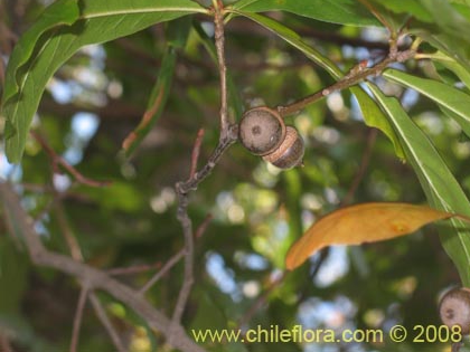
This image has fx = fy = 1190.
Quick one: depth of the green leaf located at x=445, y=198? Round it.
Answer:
Approximately 34 cm
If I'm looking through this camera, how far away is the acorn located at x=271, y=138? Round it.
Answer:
Approximately 31 cm
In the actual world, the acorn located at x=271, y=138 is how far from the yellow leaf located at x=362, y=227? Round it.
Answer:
Approximately 3 cm
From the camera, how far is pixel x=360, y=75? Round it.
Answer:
Approximately 32 cm
